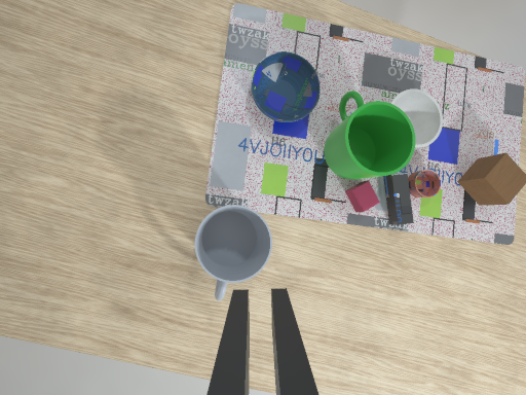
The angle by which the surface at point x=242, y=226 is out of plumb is 90°.
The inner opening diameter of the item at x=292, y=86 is 101 mm.
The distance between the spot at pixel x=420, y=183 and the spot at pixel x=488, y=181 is 93 mm.
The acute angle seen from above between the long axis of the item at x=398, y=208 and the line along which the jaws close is 85°.
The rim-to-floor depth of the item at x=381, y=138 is 92 mm.
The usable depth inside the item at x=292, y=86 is 35 mm.
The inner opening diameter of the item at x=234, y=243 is 88 mm.
